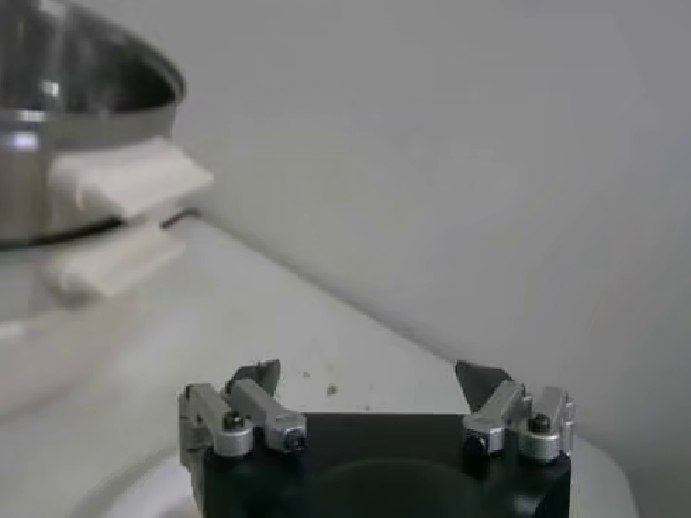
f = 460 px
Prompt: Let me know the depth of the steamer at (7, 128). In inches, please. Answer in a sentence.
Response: It's about 8.7 inches away.

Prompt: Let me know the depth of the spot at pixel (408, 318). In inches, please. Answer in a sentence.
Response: It's about 23.0 inches away.

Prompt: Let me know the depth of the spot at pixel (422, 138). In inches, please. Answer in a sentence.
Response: It's about 20.2 inches away.

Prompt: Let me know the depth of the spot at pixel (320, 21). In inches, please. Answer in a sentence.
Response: It's about 20.6 inches away.

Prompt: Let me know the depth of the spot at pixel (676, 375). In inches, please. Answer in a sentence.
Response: It's about 18.9 inches away.

